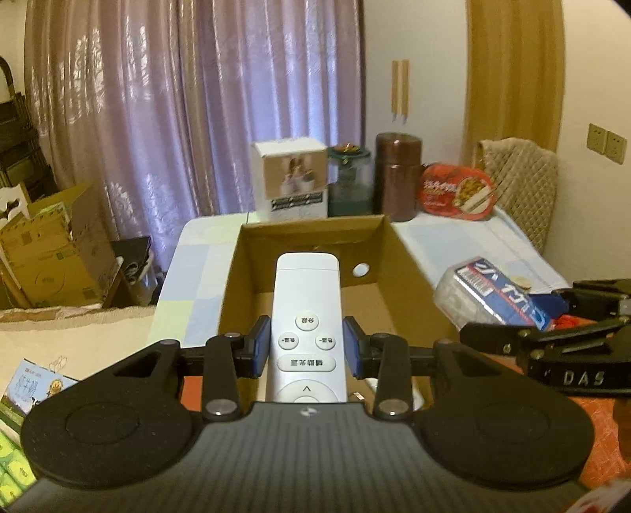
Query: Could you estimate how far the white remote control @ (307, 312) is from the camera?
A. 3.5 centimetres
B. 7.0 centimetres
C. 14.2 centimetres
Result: C
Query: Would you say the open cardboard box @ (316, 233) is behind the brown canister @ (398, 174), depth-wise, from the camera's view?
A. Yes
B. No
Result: B
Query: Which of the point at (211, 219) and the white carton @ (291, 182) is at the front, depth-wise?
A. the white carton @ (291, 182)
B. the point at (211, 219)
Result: A
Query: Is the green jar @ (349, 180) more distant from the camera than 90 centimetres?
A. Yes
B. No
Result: B
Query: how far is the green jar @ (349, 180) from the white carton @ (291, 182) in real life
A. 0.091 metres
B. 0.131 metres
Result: B
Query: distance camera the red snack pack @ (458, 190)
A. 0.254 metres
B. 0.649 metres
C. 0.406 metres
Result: B
